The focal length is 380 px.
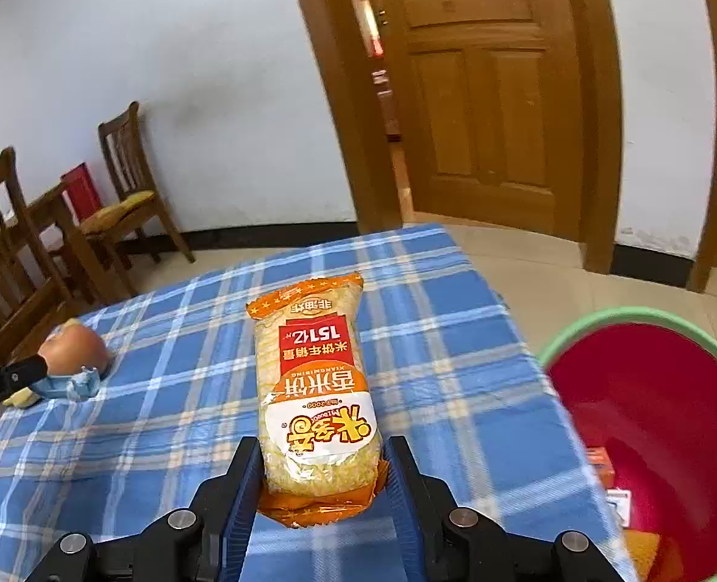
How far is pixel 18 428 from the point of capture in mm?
264

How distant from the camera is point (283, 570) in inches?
5.79

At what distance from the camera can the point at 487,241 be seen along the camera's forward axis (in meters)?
1.460

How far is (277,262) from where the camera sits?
1.361ft

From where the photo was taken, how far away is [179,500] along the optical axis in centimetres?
18.7

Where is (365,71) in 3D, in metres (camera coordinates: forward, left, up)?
(1.259, -0.043, 0.839)

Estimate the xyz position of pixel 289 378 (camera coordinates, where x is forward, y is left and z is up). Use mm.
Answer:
(120, 23, -29)

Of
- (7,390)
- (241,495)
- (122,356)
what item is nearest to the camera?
(241,495)

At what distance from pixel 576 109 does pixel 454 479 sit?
4.535 ft

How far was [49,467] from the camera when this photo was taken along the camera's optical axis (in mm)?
216

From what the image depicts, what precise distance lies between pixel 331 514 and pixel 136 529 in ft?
0.558

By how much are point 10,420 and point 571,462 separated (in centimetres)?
53.3

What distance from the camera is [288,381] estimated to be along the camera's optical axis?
0.390ft

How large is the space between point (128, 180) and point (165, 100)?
49.2 centimetres

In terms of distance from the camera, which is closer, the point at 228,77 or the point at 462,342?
the point at 462,342

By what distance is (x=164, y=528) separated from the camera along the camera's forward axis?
0.193ft

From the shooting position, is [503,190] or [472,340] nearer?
[472,340]
